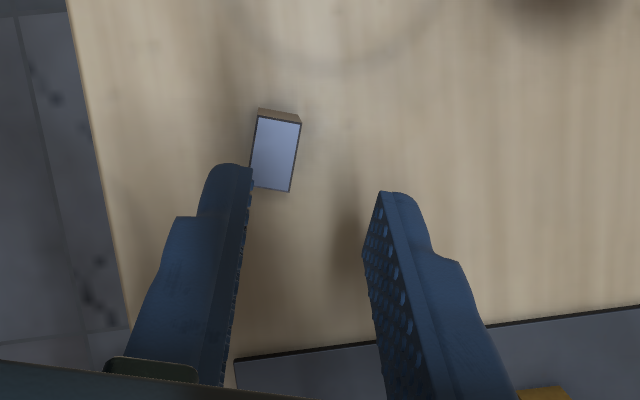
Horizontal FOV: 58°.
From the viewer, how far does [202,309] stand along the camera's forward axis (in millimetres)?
93

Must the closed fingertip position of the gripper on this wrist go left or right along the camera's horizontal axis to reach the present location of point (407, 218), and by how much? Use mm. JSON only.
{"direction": "right", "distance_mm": 23}

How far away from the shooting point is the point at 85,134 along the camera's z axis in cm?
99.1

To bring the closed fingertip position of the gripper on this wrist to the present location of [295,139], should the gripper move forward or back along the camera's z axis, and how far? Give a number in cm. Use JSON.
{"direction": "forward", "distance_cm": 3.9}

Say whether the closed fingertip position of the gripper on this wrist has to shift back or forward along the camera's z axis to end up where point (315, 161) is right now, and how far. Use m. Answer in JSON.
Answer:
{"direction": "forward", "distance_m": 0.072}

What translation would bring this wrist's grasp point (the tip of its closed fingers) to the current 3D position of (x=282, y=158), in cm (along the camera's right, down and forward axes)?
(-1.0, -1.7, 4.0)

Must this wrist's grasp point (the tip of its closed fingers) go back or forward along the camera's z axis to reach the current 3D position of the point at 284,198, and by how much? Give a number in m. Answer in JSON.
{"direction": "forward", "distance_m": 0.074}

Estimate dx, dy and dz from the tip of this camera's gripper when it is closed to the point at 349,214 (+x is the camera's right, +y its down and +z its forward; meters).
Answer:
(0.014, 0.003, 0.078)

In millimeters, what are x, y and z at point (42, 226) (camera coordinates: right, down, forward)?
(-488, 47, 1022)

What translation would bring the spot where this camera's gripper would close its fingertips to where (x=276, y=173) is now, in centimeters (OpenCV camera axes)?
(-1.2, -1.2, 4.1)

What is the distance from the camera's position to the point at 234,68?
8.41 inches

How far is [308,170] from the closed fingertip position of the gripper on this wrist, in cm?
7.4

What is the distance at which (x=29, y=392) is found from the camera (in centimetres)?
5.8

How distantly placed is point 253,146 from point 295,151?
14 mm

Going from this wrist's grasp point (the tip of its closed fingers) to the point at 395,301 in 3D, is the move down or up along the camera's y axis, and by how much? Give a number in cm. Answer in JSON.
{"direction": "down", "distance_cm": 1.8}

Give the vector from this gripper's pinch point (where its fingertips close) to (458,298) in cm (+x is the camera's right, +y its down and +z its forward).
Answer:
(2.9, 1.6, -4.0)

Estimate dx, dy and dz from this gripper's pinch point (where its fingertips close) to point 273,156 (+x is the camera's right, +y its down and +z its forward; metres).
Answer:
(-0.013, -0.017, 0.040)

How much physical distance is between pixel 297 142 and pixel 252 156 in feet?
0.051

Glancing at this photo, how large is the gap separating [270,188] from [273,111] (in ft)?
0.108

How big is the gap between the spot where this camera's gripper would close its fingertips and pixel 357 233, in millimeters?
83
